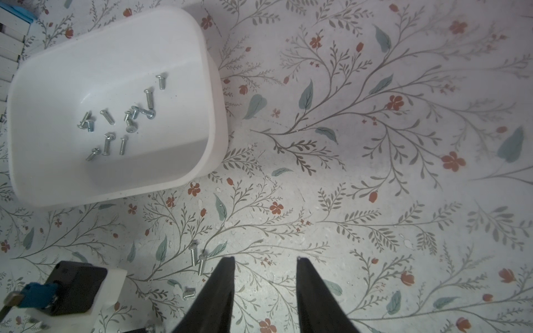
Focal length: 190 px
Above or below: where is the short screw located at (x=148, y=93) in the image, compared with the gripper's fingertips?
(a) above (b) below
(a)
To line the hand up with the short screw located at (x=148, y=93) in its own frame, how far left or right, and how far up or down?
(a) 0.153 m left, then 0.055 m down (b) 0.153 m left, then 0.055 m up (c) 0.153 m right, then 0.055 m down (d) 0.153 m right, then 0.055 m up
(b)
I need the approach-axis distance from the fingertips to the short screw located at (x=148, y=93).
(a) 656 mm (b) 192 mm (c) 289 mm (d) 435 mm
(b)
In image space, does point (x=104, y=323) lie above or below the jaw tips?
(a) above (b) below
(b)
